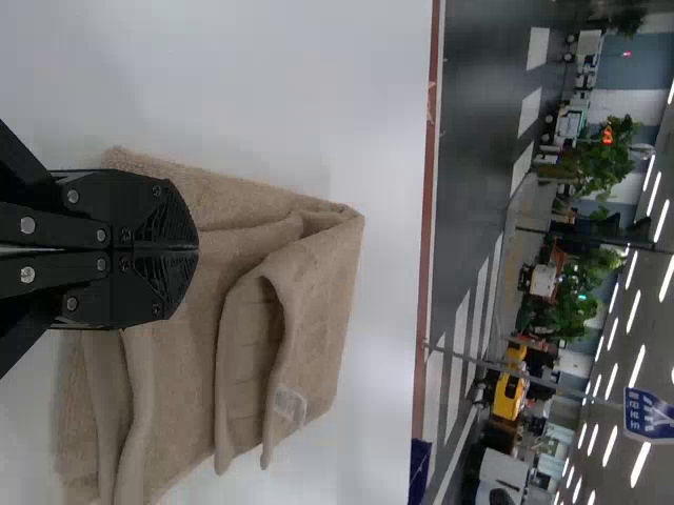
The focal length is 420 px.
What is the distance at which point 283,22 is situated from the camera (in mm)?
287

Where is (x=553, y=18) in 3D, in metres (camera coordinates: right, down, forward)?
(3.638, -3.864, 6.857)

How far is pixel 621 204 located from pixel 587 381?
494.0 cm

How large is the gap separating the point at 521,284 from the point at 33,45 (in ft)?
31.547

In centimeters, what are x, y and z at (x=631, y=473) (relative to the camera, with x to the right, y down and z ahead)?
(439.8, 337.0, 610.9)

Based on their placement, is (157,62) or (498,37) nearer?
(157,62)

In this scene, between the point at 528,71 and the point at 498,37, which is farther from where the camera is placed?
the point at 528,71

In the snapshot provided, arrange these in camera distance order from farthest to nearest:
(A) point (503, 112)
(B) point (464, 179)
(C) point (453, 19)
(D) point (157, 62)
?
(A) point (503, 112), (B) point (464, 179), (C) point (453, 19), (D) point (157, 62)

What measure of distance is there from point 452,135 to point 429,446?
2335mm

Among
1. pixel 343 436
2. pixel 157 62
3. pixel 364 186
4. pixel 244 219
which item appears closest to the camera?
pixel 157 62

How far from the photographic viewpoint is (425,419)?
14.339 feet

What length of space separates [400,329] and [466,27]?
10.674ft

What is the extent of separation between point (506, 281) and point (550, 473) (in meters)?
4.386

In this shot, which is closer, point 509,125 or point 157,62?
point 157,62

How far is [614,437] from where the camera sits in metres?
7.134

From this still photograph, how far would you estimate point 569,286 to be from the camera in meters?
10.693

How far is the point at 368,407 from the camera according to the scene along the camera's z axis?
568 mm

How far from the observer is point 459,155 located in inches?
143.66

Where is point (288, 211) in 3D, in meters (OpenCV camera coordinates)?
(-0.036, -0.028, 0.314)

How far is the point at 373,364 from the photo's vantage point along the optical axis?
21.74 inches

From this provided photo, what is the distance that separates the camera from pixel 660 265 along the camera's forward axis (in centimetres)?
795.0

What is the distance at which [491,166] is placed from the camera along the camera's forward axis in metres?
4.847

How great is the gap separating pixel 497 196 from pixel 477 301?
1451 millimetres
